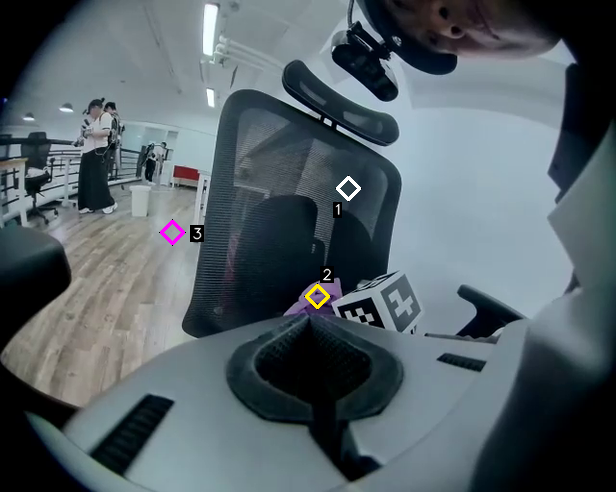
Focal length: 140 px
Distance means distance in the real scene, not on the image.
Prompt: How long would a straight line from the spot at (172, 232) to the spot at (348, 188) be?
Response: 191.8 cm

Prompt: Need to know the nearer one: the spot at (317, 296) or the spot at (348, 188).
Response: The spot at (317, 296)

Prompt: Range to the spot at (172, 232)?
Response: 131.5 cm

